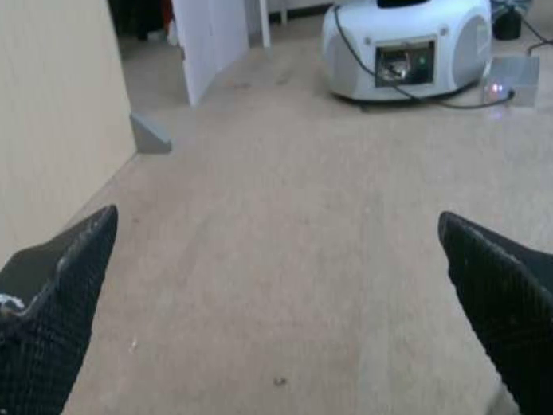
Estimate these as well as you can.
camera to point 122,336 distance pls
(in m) Looks like 0.678 metres.
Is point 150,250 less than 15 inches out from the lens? No.
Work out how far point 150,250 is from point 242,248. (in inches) ~8.6 inches
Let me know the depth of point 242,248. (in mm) Roughly 838 millimetres.
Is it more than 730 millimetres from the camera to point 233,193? Yes.
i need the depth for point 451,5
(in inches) The depth is 46.4 inches.
